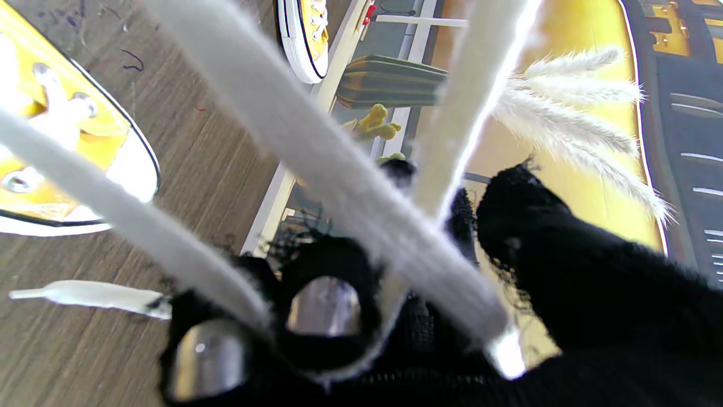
Q: Hey, which is nearer the camera, the surface at 502,229 or the surface at 210,216?
A: The surface at 502,229
Q: Hey, which is nearer the camera, the surface at 150,124 or the surface at 210,120?
A: The surface at 150,124
Q: Hey, which is nearer the camera, the surface at 95,243 or the surface at 44,250?
A: The surface at 44,250
Q: Estimate the camera's range to the surface at 19,268. [mm]
A: Around 168mm
Q: What's the as-the-crow-flies distance from the surface at 502,229 to the surface at 210,216 in mm?
A: Around 319mm
Q: What distance is there between the surface at 95,243 and the surface at 210,120 in mm?
A: Around 143mm
